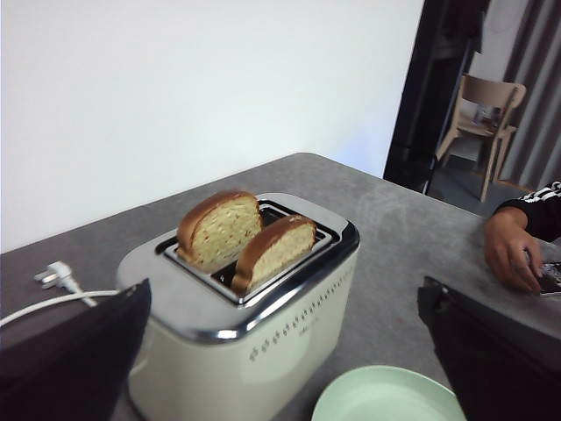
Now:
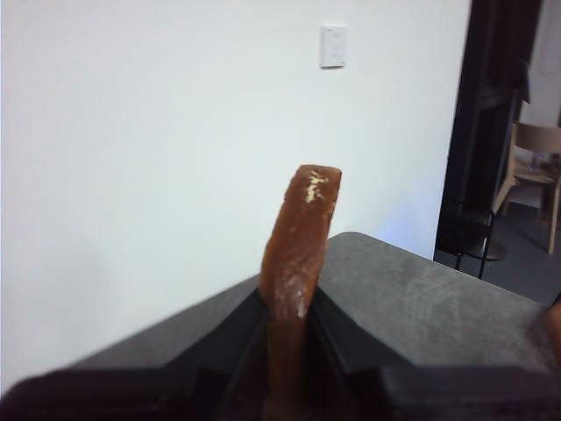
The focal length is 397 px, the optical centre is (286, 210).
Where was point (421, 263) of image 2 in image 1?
[373, 181]
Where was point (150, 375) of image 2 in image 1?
on the gripper
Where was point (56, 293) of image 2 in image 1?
out of view
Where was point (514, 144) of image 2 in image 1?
[461, 96]
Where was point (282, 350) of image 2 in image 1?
moved
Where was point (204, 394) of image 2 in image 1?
on the gripper
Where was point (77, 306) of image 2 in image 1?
[9, 186]
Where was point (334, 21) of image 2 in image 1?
out of view
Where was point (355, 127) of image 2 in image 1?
[317, 38]
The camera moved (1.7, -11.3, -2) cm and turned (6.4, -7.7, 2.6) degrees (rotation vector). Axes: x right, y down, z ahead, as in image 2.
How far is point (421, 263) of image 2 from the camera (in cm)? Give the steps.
In image 1: (373, 181)
Lens distortion: small
Without the rotation = (373, 181) rotated by (-6.4, 7.7, -2.6) degrees = (430, 220)
Disparity in y = 220 - 263 = -43 px
Pixels from centre = 220 - 210 = 10 px
Depth = (focal length * move down - pixels from centre * move ahead) / disparity = (397 * (-11.3) - 10 * (-2)) / (-43) = (-4486.1 - (-20)) / (-43) = -4466.1 / (-43) = 103.9 cm
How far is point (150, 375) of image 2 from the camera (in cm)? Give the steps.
In image 1: it moves with the camera, so can't triangulate
Depth ~ 5.7 cm
